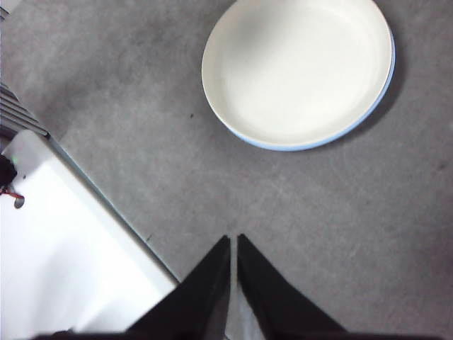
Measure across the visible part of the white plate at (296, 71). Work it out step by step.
True span: about 20.5 cm
Edges: (202, 75), (391, 75)
Apparent span = 391 - 202 = 189 px
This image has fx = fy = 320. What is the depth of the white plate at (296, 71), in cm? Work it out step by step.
Distance = focal length * true span / apparent span = 320 * 20.5 / 189 = 34.7 cm
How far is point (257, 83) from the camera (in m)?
0.382
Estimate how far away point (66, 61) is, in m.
0.517
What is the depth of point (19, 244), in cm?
43.3
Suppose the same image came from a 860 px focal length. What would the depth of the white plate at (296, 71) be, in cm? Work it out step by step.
Distance = focal length * true span / apparent span = 860 * 20.5 / 189 = 93.3 cm
